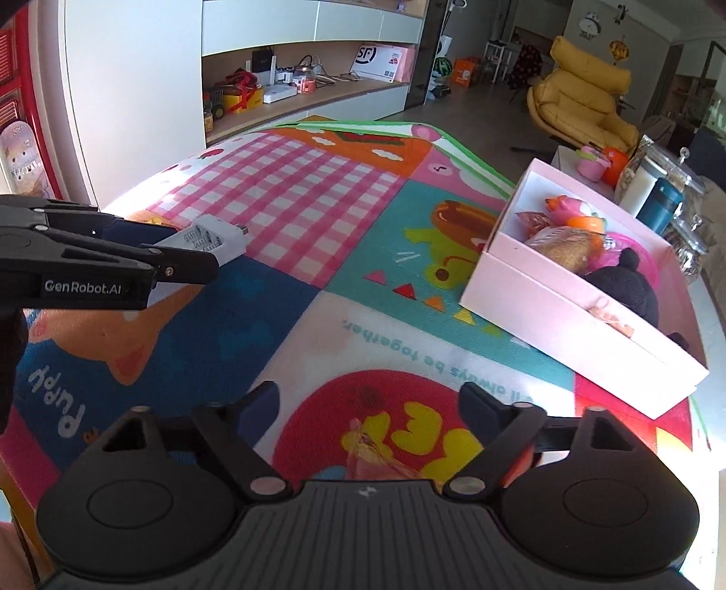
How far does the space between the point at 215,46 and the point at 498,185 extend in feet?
3.267

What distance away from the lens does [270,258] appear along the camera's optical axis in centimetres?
24.0

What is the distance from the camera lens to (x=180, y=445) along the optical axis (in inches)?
3.02

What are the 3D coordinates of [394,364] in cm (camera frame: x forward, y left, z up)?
(19.8, -1.5, -3.5)

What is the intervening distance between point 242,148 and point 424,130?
26.3 cm

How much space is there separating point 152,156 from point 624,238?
1.127 metres

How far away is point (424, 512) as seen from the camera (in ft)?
0.160

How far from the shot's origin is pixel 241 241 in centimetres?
19.9

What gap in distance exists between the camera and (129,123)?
2.175 feet

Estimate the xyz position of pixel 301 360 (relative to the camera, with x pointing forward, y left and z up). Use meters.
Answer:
(0.191, 0.038, -0.031)

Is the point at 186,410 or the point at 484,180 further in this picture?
the point at 484,180

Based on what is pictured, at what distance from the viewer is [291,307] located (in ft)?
0.706

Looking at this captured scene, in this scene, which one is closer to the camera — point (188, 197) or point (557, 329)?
point (557, 329)

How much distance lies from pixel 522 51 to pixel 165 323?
4.517m

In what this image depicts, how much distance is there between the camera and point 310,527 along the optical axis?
0.147 ft

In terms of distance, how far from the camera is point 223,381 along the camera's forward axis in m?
0.173

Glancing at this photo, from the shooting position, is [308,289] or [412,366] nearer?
[412,366]
